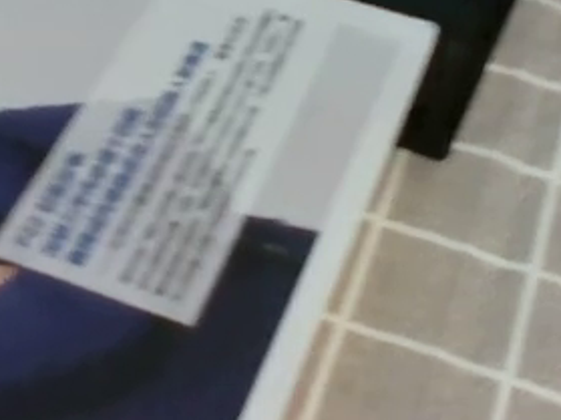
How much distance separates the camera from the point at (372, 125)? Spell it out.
Thirty-two centimetres.

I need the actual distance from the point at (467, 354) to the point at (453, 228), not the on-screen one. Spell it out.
Four centimetres.

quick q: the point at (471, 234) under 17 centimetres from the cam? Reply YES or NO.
NO.

